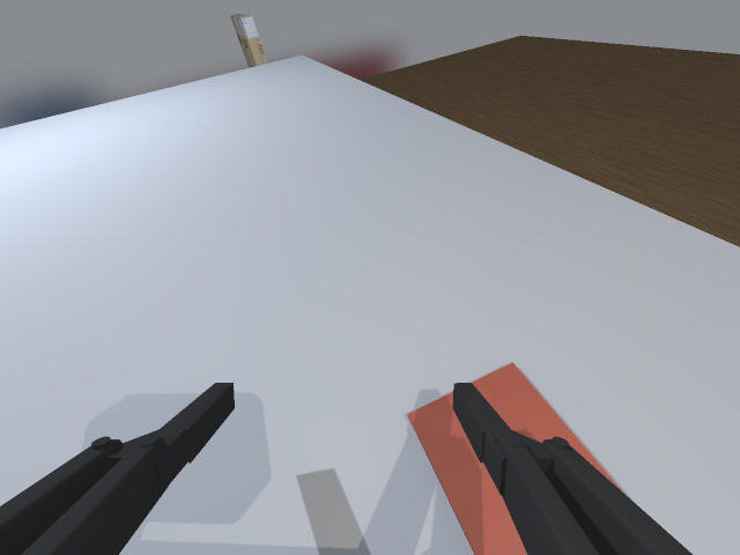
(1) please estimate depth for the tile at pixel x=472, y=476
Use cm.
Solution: Maybe 13.2 cm.
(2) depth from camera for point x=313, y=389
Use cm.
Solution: 17.5 cm, roughly.
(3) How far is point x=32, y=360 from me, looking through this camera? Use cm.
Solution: Looks like 22.1 cm.
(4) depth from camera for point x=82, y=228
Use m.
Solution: Its depth is about 0.356 m.
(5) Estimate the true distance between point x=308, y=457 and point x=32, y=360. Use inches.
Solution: Straight line: 9.4 in.
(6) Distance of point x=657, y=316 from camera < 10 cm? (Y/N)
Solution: N
